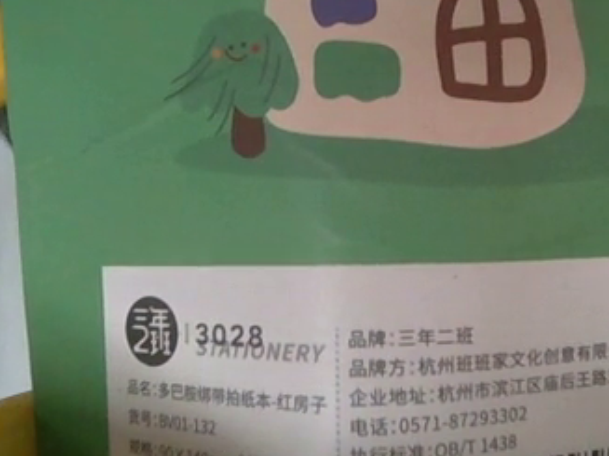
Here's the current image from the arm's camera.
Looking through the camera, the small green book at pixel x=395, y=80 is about 0.080 m away.
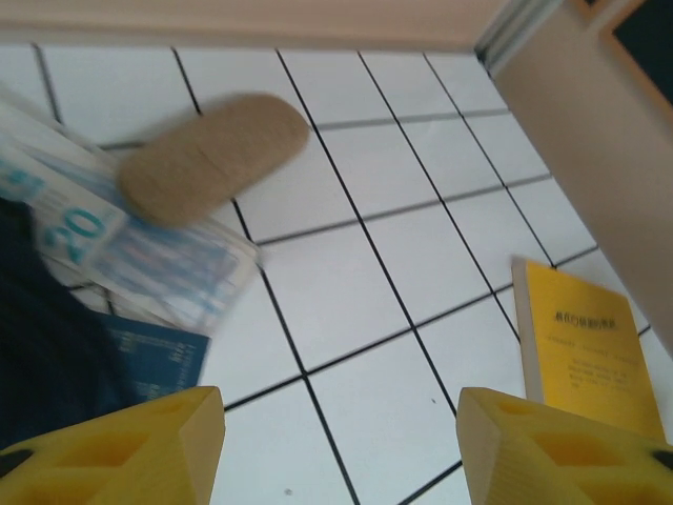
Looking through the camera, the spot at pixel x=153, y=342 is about 0.240 m away.
